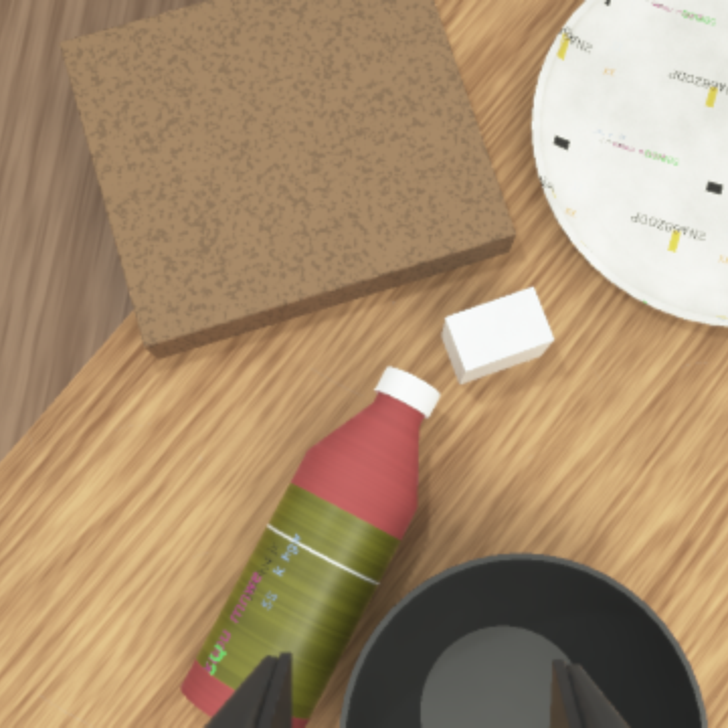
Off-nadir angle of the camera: 10 degrees
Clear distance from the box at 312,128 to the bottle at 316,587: 45 millimetres
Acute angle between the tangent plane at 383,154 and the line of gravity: 90 degrees
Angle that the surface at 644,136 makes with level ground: 0 degrees
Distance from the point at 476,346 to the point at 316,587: 137 millimetres
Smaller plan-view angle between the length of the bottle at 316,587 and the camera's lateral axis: 62 degrees
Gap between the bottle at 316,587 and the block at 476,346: 16 millimetres
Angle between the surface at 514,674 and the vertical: 90 degrees
